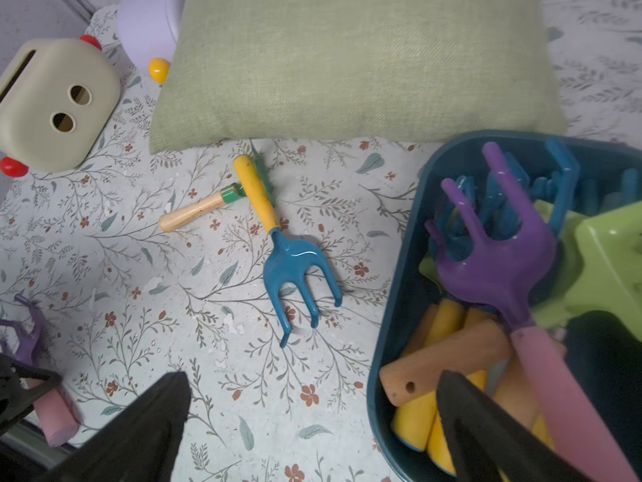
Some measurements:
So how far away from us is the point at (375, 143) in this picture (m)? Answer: 0.317
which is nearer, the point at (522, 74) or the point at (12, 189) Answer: point at (522, 74)
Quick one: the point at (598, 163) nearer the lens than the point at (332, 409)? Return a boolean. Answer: True
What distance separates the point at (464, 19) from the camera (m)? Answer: 0.201
